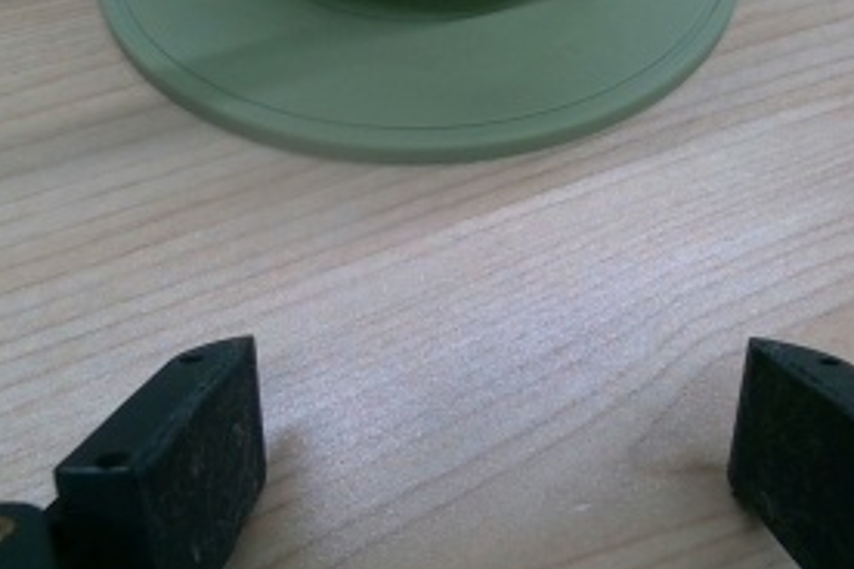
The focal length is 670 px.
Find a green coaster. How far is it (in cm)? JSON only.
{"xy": [345, 69], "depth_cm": 14.3}
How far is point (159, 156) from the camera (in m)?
0.14
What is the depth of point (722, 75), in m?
0.15
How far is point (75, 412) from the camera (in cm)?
10.8
